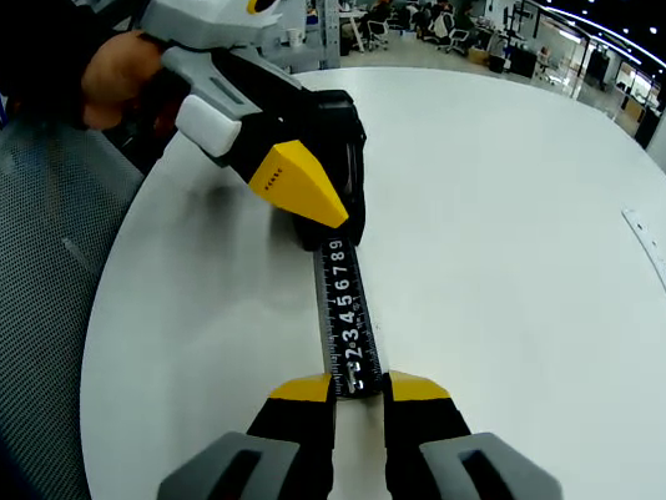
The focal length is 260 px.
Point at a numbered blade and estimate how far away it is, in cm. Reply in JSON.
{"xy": [347, 333], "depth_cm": 12.6}
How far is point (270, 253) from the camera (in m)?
0.173
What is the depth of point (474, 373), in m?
0.122
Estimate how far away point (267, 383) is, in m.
0.123
